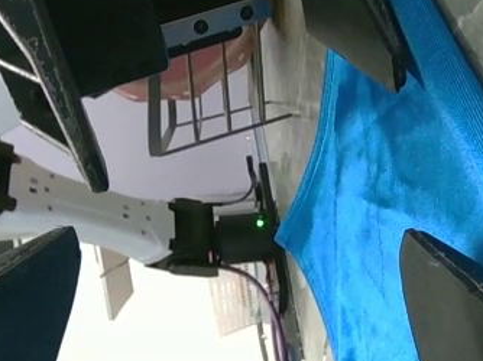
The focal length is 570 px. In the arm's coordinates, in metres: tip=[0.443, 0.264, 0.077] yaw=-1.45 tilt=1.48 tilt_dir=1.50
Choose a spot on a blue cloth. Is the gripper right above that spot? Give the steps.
Blue cloth: at (427, 159)
Where the gripper would land: (456, 227)
Error right in the picture: about -0.026 m
Error up in the picture: about 0.004 m
Picture right, in the arm's axes = (cos(yaw), sin(yaw)) = (cos(-1.45), sin(-1.45)) = (0.121, -0.993)
Picture up, in the arm's axes = (-sin(yaw), cos(yaw)) = (0.993, 0.121)
Move = error right * picture right + error up * picture up = -0.026 * (0.121, -0.993) + 0.004 * (0.993, 0.121) = (0.001, 0.026) m
Goal = tip + move = (0.443, 0.264) + (0.001, 0.026) = (0.444, 0.290) m
Length of the move = sqrt(0.001^2 + 0.026^2) = 0.026 m
Lined up (within 0.02 m)? 0.026 >= 0.02, so no
